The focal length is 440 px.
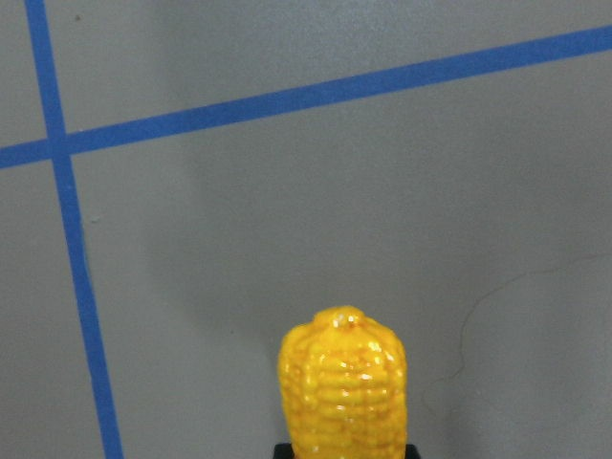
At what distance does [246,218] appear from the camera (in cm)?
20.6

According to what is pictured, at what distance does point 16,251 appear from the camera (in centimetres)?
22.0

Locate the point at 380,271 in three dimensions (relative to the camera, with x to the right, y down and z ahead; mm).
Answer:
(34, 20, 202)

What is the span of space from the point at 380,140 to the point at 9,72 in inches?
7.19

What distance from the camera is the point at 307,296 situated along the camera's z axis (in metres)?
0.20

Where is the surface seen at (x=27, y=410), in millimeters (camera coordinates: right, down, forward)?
(-143, 94, 224)

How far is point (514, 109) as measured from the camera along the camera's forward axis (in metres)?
0.19

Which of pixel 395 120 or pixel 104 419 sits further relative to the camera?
pixel 104 419

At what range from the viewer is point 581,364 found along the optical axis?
0.636ft

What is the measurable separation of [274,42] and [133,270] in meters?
0.13

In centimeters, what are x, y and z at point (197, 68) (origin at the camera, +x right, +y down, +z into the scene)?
(-5.0, -7.4, 20.5)

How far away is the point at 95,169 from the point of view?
21.3 centimetres

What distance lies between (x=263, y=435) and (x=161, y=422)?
51mm

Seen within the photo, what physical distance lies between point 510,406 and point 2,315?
0.25 metres

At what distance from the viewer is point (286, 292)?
206mm

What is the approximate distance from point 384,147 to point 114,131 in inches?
5.04

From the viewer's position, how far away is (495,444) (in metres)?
0.20

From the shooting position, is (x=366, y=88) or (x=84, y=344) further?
(x=84, y=344)

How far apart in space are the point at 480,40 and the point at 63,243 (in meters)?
0.22

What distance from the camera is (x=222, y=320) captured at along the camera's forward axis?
0.690 ft
